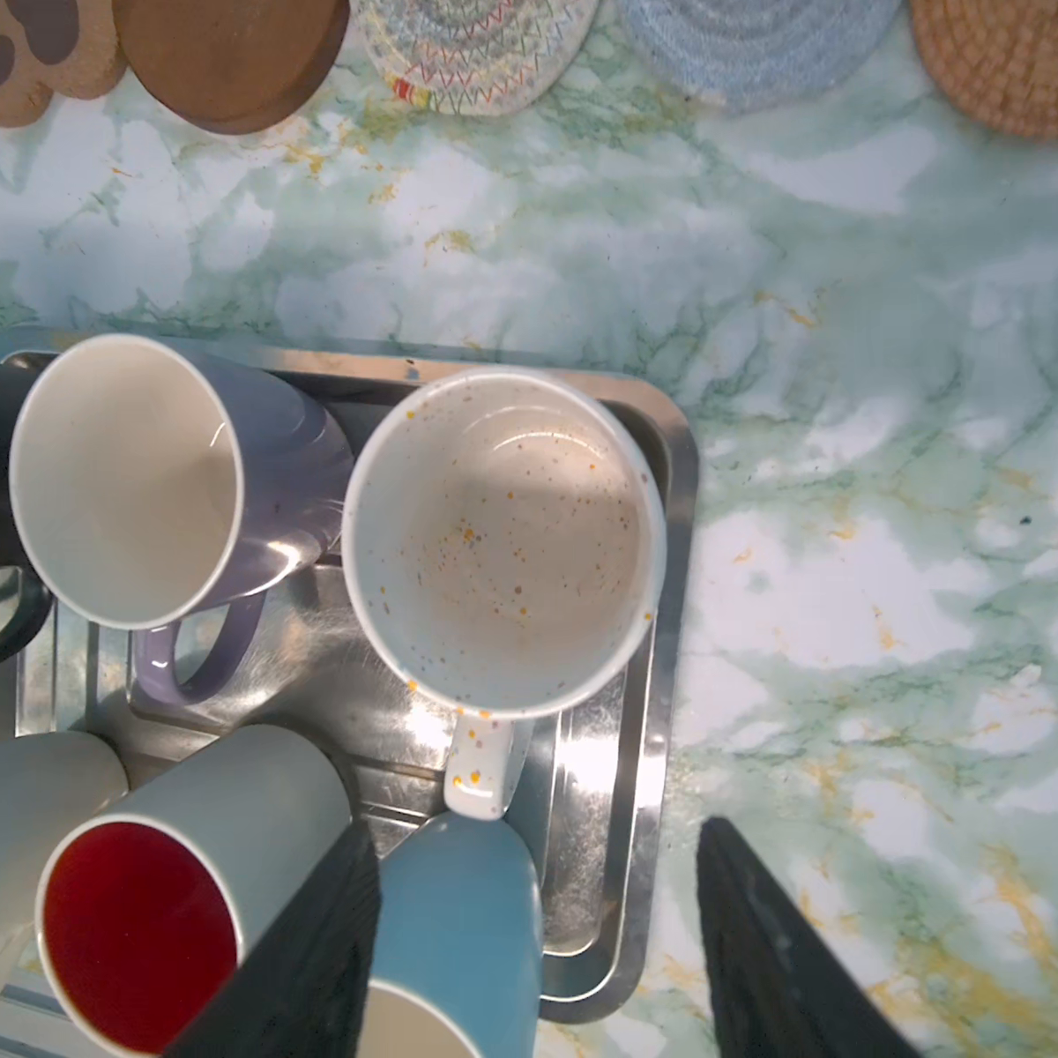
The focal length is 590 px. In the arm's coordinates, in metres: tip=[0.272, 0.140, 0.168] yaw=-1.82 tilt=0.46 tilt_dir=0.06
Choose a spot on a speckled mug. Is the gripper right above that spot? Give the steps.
Speckled mug: pixel (502, 531)
Where the gripper would land: (559, 714)
Offset right in the picture ≈ -0.032 m
Offset up in the picture ≈ 0.041 m
Picture right, in the arm's axes = (cos(yaw), sin(yaw)) = (cos(-1.82), sin(-1.82)) = (-0.247, -0.969)
Picture up, in the arm's axes = (-sin(yaw), cos(yaw)) = (0.969, -0.247)
Move = offset right × picture right + offset up × picture up = -0.032 × (-0.247, -0.969) + 0.041 × (0.969, -0.247) = (0.048, 0.021) m
Target = tip + move = (0.272, 0.140) + (0.048, 0.021) = (0.320, 0.161) m
Length of the move = √(0.048² + 0.021²) = 0.052 m
Lined up (within 0.02 m)? 0.052 ≥ 0.02, so no
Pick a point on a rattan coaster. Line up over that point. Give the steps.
Rattan coaster: pixel (1048, 68)
Where the gripper would land: (559, 714)
Offset right in the picture ≈ 0.165 m
Offset up in the picture ≈ 0.198 m
Picture right, in the arm's axes = (cos(yaw), sin(yaw)) = (cos(-1.82), sin(-1.82)) = (-0.247, -0.969)
Picture up, in the arm's axes = (-sin(yaw), cos(yaw)) = (0.969, -0.247)
Move = offset right × picture right + offset up × picture up = 0.165 × (-0.247, -0.969) + 0.198 × (0.969, -0.247) = (0.151, -0.209) m
Target = tip + move = (0.272, 0.140) + (0.151, -0.209) = (0.423, -0.069) m
Length of the move = √(0.151² + (-0.209)²) = 0.258 m
Lined up before the move (within 0.02 m)? 0.258 ≥ 0.02, so no
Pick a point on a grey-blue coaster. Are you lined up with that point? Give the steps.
Grey-blue coaster: pixel (743, 53)
Where the gripper would land: (559, 714)
Offset right in the picture ≈ 0.062 m
Offset up in the picture ≈ 0.212 m
Picture right, in the arm's axes = (cos(yaw), sin(yaw)) = (cos(-1.82), sin(-1.82)) = (-0.247, -0.969)
Picture up, in the arm's axes = (-sin(yaw), cos(yaw)) = (0.969, -0.247)
Move = offset right × picture right + offset up × picture up = 0.062 × (-0.247, -0.969) + 0.212 × (0.969, -0.247) = (0.190, -0.112) m
Target = tip + move = (0.272, 0.140) + (0.190, -0.112) = (0.462, 0.028) m
Length of the move = √(0.190² + (-0.112)²) = 0.221 m
Lined up (within 0.02 m)? 0.221 ≥ 0.02, so no
